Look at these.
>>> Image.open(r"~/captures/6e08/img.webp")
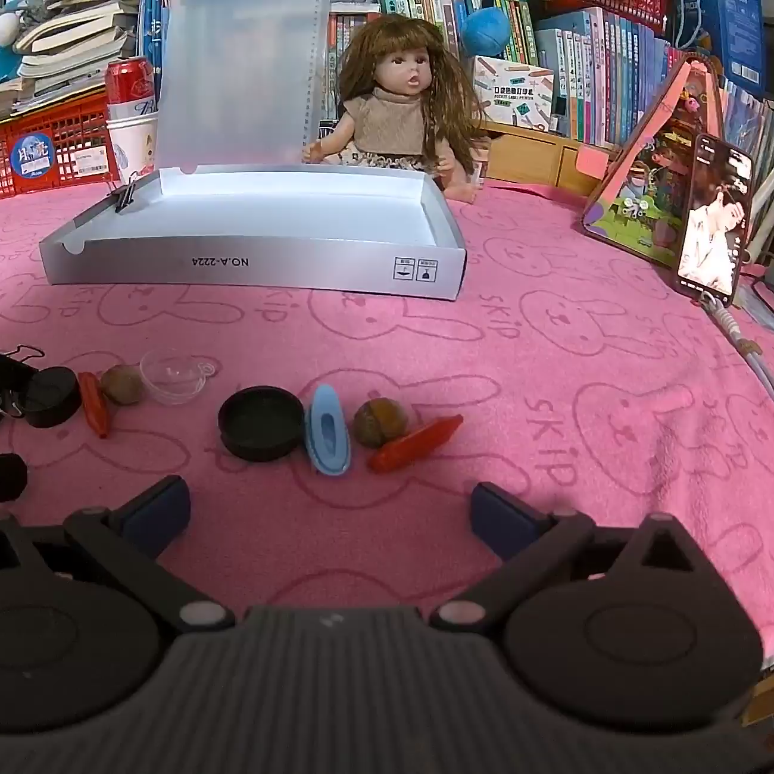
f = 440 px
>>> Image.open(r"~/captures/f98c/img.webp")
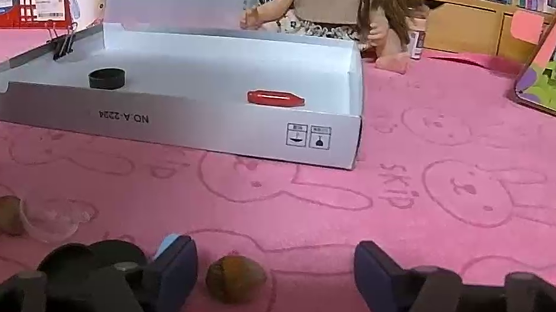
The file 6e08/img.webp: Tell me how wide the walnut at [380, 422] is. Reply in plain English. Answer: The physical width of the walnut at [380, 422] comes out to 23 millimetres.
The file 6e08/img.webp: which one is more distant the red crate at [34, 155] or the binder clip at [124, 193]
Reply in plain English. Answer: Of the two, the red crate at [34, 155] and the binder clip at [124, 193], the farther is the red crate.
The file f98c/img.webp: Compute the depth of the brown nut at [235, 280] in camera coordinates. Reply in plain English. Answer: The brown nut at [235, 280] appears at a camera distance of 164 millimetres.
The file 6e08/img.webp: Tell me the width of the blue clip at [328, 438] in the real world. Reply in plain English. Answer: A gripper closing on the blue clip at [328, 438] needs an opening of about 17 millimetres.
